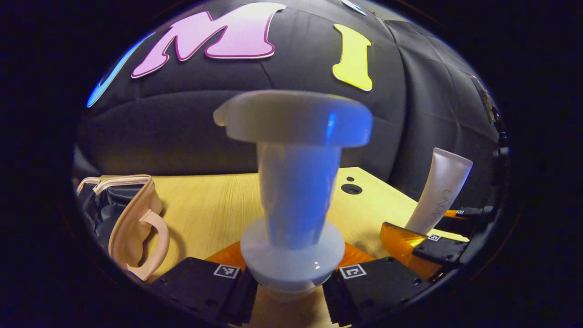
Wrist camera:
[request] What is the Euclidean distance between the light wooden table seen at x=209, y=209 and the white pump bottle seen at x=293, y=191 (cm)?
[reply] 25.0 centimetres
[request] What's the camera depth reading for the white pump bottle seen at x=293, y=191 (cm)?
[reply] 5.3 centimetres
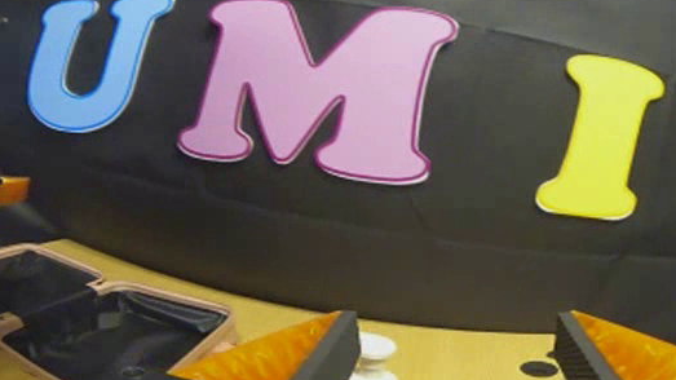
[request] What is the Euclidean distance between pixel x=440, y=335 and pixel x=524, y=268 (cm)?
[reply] 17.9 centimetres
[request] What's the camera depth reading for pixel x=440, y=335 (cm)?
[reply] 55.8 centimetres
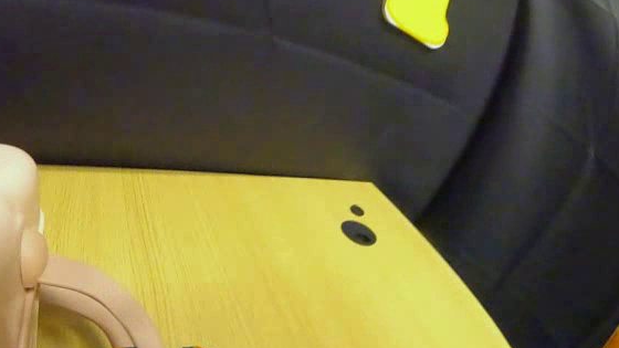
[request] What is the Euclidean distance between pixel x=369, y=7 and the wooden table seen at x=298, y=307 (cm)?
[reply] 40.7 centimetres
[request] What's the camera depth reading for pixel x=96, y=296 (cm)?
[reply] 13.5 centimetres
